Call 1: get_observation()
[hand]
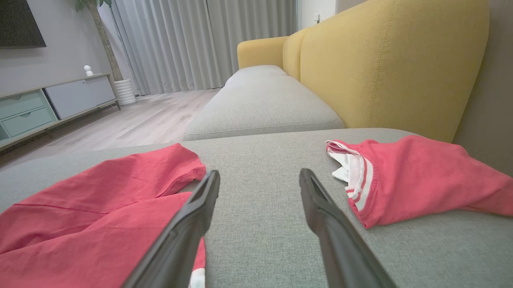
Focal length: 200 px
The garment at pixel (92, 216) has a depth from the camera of 22.5 cm.
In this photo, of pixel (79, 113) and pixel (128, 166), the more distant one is pixel (79, 113).
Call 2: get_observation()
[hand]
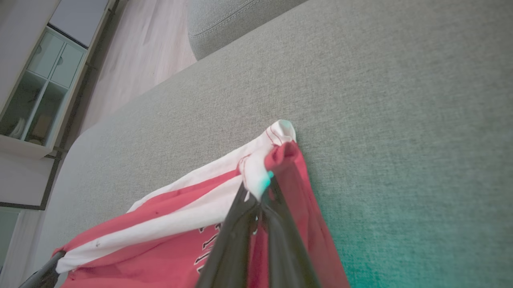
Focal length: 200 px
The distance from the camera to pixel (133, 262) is 15.9 cm.
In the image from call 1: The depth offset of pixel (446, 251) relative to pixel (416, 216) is -2.8 cm.
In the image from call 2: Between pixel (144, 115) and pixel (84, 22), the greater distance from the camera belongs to pixel (84, 22).
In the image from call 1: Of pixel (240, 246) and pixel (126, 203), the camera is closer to pixel (240, 246).
